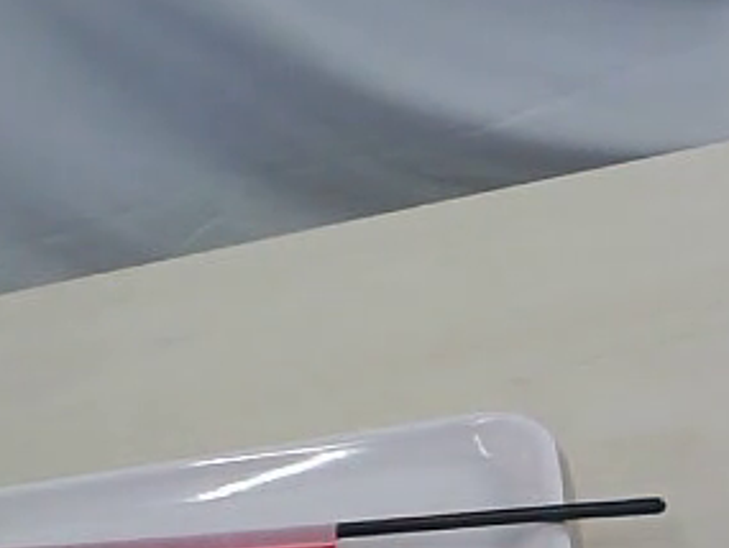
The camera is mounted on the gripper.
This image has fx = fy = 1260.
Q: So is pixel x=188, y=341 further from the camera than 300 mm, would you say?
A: yes
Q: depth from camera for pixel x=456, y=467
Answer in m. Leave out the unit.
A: 0.482
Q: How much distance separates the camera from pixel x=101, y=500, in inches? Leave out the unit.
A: 20.0
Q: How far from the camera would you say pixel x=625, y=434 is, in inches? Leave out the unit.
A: 18.9
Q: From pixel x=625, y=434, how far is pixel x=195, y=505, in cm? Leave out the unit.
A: 17.0
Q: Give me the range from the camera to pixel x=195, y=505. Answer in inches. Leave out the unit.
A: 19.5
